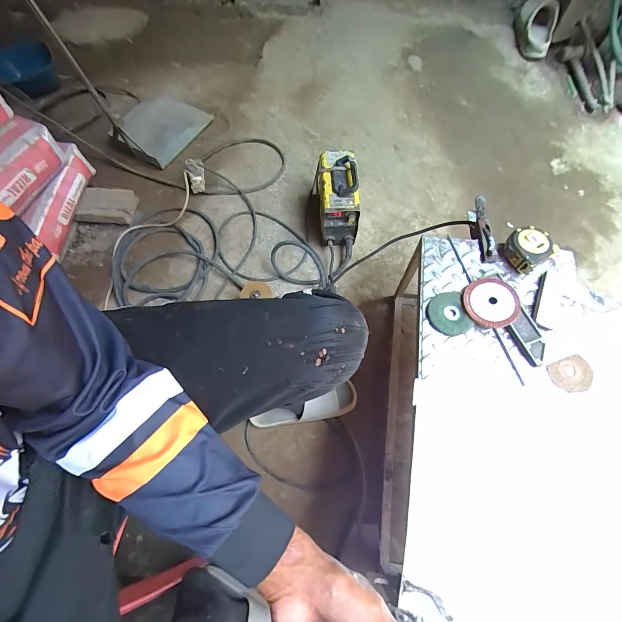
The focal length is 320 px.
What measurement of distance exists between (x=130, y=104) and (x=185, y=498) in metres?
1.480

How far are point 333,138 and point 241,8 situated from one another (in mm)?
720

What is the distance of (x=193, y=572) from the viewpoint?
608 millimetres

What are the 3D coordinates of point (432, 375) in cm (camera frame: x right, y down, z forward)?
(21.5, 11.4, 56.3)

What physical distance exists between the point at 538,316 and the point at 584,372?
11.6cm

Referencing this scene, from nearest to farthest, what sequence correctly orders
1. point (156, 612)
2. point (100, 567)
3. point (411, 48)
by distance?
point (100, 567)
point (156, 612)
point (411, 48)

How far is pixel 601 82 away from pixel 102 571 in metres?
2.020

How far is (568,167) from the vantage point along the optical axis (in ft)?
3.698

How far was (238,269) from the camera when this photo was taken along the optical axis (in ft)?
3.206

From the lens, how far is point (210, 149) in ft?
3.736

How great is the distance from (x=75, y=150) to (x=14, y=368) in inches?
41.56

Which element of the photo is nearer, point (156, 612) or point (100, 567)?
point (100, 567)

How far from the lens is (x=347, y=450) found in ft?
2.583

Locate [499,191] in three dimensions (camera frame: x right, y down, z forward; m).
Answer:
(0.653, -0.414, 1.108)

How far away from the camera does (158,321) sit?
0.332 meters

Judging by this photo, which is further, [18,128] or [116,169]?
[116,169]

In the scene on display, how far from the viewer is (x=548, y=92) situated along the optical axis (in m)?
1.280

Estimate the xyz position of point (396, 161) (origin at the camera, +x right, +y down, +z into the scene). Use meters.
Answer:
(0.305, -0.531, 1.135)

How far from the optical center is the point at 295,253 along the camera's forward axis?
3.289 ft

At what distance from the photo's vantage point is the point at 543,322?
0.583 meters

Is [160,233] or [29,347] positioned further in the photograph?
[160,233]

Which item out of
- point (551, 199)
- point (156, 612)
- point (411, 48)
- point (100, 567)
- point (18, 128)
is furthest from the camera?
point (411, 48)

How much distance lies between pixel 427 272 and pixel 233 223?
65.7 cm
